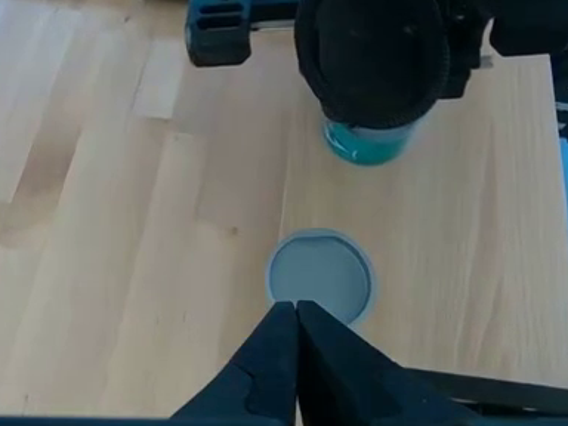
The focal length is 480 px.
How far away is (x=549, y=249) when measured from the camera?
1.089 ft

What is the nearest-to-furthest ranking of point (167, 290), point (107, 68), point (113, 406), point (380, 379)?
point (380, 379)
point (113, 406)
point (167, 290)
point (107, 68)

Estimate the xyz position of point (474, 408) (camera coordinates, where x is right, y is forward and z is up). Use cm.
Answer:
(10.7, 27.2, -11.1)

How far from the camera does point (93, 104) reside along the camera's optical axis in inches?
20.79

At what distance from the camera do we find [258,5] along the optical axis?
0.830 feet

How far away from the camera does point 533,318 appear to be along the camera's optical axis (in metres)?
0.312

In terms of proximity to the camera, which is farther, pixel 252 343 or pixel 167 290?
pixel 167 290

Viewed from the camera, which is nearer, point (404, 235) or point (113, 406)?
point (404, 235)

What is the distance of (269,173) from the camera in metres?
0.509

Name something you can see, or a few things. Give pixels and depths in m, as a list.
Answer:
- grey-topped can (320, 275): 0.288 m

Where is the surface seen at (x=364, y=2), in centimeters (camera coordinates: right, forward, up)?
(3.3, 20.4, 8.6)

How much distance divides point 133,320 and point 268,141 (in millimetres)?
234

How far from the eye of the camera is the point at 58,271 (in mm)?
447

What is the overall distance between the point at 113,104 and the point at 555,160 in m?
0.430

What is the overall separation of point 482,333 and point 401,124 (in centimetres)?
16.2

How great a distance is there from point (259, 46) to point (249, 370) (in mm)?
556

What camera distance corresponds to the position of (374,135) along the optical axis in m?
0.327

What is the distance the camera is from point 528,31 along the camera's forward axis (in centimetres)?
23.0
